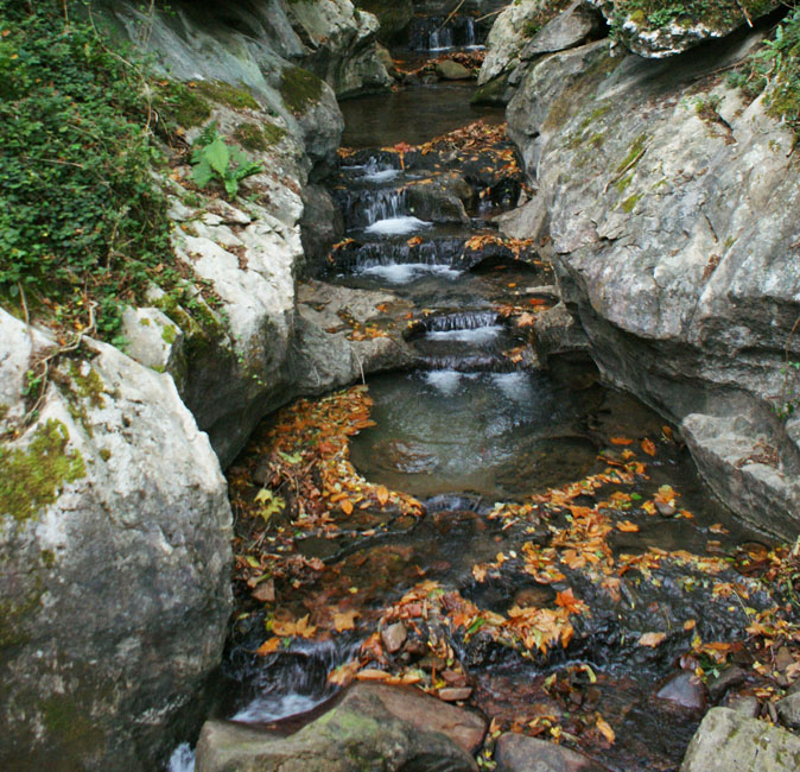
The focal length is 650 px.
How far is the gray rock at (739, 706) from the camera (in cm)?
433.2
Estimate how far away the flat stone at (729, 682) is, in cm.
453.5
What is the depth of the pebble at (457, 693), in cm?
453.7
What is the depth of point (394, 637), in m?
4.84
